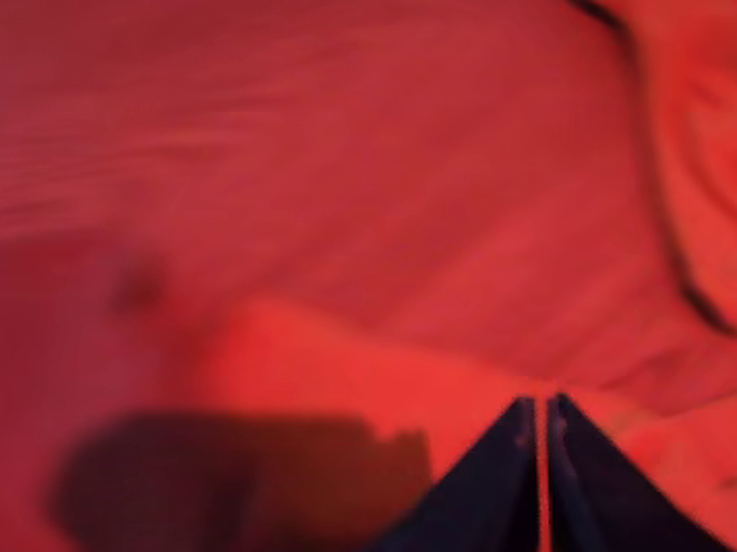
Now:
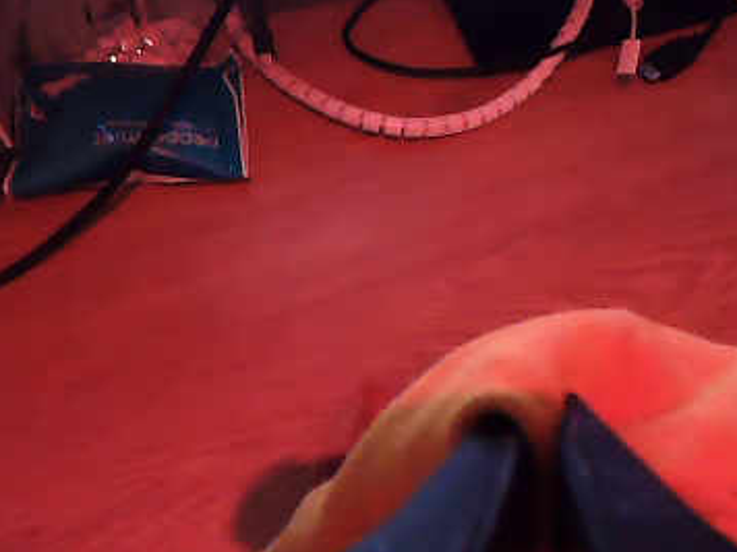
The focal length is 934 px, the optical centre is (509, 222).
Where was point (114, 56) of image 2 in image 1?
out of view
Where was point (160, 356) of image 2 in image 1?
out of view
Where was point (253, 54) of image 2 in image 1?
out of view
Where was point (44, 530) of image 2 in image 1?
out of view
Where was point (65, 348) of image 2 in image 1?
out of view
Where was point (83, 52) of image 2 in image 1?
out of view
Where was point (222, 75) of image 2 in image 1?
out of view
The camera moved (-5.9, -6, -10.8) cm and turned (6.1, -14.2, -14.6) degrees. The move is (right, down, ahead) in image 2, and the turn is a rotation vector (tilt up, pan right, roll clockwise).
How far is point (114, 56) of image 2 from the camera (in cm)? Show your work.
In image 1: out of view, so can't triangulate
Depth by eye: about 52.3 cm
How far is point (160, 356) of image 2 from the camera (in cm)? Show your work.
In image 1: out of view, so can't triangulate
Depth by eye: about 44.9 cm
